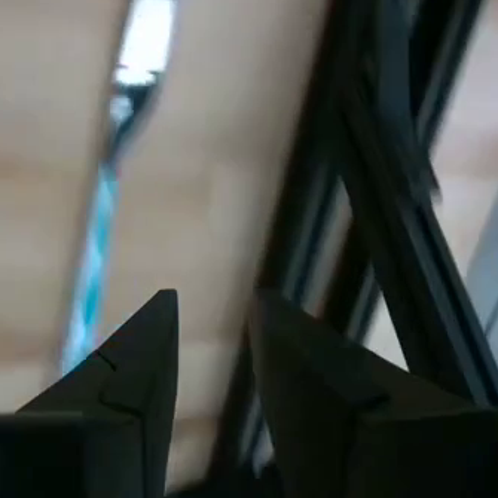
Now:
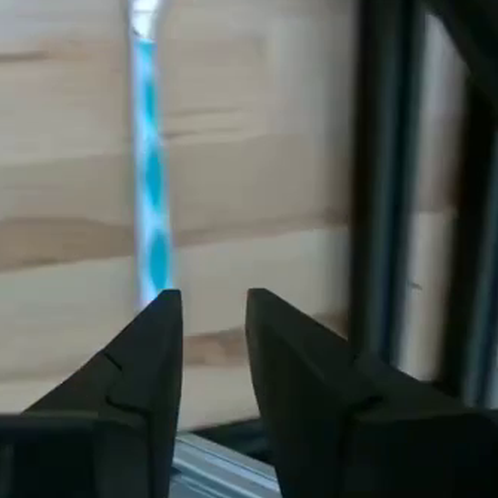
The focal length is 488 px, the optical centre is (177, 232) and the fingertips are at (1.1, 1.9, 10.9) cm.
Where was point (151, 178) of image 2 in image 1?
[84, 296]
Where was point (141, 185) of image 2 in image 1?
[74, 301]
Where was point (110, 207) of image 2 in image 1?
[40, 320]
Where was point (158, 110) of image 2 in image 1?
[109, 239]
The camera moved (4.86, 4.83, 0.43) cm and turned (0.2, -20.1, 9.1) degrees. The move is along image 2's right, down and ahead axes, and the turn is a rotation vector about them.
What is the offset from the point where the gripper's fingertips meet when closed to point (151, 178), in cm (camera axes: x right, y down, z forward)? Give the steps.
Match in image 1: (84, 296)
Lens distortion: small
Corrected for the turn = (84, 296) rotated by (-0.2, 20.1, -9.1) degrees = (268, 298)
Shift in y = 298 - 178 = 120 px
Pixels from centre = 298 - 232 = 66 px
Depth = (focal length × move down - pixels from centre × move ahead) / shift = (488 × 4.83 - 66 × 0.43) / 120 = (2357.04 - 28.38) / 120 = 2328.66 / 120 = 19.4 cm
Right of the camera = (x - centre x) × depth / focal length = (151 - 177) × 19.4 / 488 = -1.0 cm
Down from the camera = (y - centre y) × depth / focal length = (178 - 232) × 19.4 / 488 = -2.1 cm
From the fingertips = (right, down, depth) - fingertips = (-1.0, -2.1, 19.4) - (1.1, 1.9, 10.9) = (-2.1, -4.0, 8.5) cm
Would the fingertips close on that exact spot? no
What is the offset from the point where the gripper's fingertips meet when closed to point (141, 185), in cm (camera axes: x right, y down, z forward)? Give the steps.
Match in image 1: (74, 301)
Lens distortion: small
Corrected for the turn = (74, 301) rotated by (-0.2, 20.1, -9.1) degrees = (259, 304)
Shift in y = 304 - 185 = 119 px
Pixels from centre = 304 - 232 = 72 px
Depth = (focal length × move down - pixels from centre × move ahead) / shift = (488 × 4.83 - 72 × 0.43) / 119 = (2357.04 - 30.96) / 119 = 2326.08 / 119 = 19.5 cm
Right of the camera = (x - centre x) × depth / focal length = (141 - 177) × 19.5 / 488 = -1.4 cm
Down from the camera = (y - centre y) × depth / focal length = (185 - 232) × 19.5 / 488 = -1.9 cm
From the fingertips = (right, down, depth) - fingertips = (-1.4, -1.9, 19.5) - (1.1, 1.9, 10.9) = (-2.5, -3.8, 8.6) cm
Would the fingertips close on that exact spot? no
